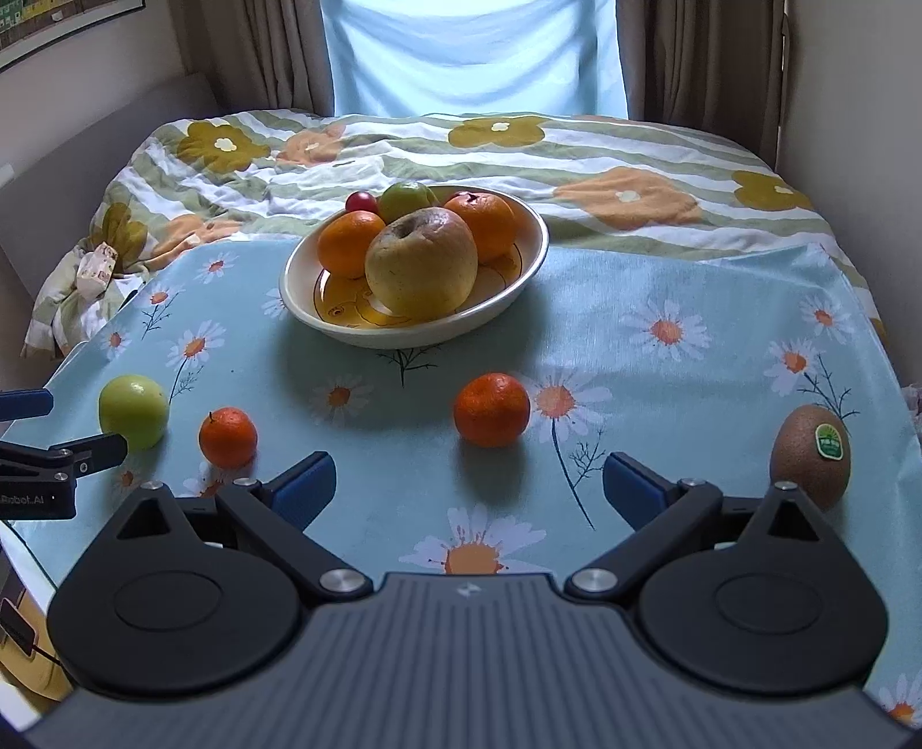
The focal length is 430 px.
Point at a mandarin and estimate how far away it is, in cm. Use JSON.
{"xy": [492, 409], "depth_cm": 20.9}
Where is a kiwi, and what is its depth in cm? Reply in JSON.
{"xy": [811, 459], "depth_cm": 15.4}
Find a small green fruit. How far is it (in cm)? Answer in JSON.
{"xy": [405, 198], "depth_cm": 33.2}
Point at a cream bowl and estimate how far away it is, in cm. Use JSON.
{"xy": [507, 302], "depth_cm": 26.0}
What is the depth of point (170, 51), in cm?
110.6
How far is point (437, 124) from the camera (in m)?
1.120
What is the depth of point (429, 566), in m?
0.182
